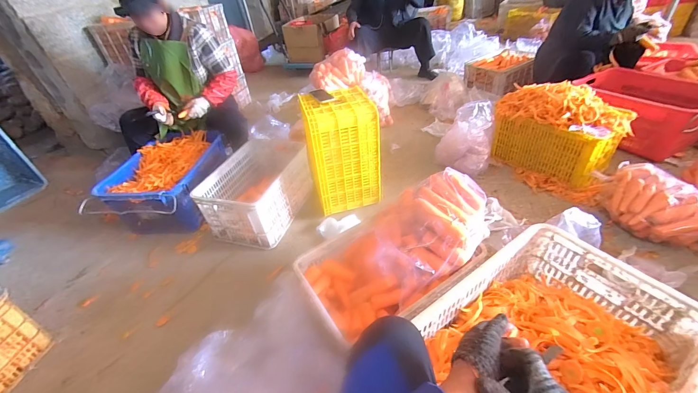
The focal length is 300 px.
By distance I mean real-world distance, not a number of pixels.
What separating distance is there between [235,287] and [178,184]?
1.865 ft

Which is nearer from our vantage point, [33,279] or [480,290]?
[480,290]

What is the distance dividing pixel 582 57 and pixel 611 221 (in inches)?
49.58

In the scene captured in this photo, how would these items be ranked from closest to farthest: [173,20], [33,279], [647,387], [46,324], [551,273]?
[647,387] → [551,273] → [46,324] → [33,279] → [173,20]

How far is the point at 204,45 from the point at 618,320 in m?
2.07

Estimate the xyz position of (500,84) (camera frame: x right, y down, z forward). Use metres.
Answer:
(1.145, -0.850, 2.292)

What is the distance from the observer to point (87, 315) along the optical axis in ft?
3.95

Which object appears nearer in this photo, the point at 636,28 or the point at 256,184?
the point at 256,184

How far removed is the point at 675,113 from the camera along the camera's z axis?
1.48m

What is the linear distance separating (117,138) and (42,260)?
1.14 meters

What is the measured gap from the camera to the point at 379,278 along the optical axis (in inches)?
35.21

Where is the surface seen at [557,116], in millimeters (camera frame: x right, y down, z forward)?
(997, -382, 1446)

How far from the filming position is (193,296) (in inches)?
48.29

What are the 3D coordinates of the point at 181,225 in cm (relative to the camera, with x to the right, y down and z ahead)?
(-82.0, 14.3, 148.0)

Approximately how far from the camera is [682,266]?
117.4 cm

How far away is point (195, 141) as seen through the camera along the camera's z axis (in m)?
1.75

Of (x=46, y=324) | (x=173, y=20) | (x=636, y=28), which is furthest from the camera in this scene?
(x=636, y=28)

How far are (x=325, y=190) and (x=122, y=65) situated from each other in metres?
1.73

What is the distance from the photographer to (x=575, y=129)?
4.579 feet

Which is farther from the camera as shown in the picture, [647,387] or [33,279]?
[33,279]

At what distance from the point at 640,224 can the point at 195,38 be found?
7.286 feet

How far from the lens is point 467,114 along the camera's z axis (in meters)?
1.61

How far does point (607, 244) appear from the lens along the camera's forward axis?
1.25 meters
